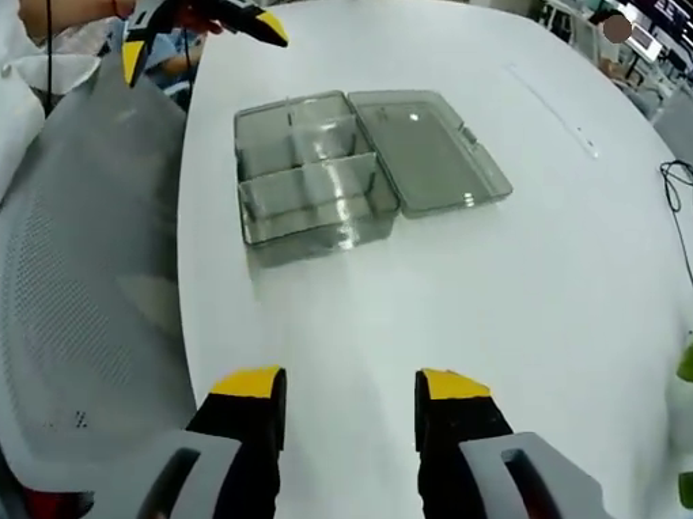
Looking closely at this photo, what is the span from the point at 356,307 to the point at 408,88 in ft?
1.02

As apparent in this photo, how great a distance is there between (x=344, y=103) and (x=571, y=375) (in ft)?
1.14

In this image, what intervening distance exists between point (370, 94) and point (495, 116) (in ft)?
0.62

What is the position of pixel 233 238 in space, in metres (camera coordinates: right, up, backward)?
(-0.101, 0.018, -0.242)

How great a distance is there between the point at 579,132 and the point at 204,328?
58.9cm

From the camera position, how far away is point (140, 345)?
0.17 m

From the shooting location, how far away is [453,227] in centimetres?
24.9

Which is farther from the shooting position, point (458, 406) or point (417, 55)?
point (417, 55)

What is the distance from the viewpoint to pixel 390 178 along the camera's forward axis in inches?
8.46

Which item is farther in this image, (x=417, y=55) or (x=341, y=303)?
(x=417, y=55)

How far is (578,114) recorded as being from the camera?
0.36 metres

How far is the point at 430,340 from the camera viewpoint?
0.679 ft

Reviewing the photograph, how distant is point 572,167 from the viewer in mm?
292

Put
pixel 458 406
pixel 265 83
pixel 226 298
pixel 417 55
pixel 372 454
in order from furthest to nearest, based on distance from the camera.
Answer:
1. pixel 417 55
2. pixel 265 83
3. pixel 226 298
4. pixel 372 454
5. pixel 458 406

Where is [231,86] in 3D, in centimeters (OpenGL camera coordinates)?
(-17.4, 25.7, -35.0)

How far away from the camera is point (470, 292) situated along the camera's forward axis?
0.731 ft

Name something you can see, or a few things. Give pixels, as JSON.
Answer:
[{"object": "mesh chair", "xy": [78, 317]}]

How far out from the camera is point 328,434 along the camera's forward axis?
0.18 metres
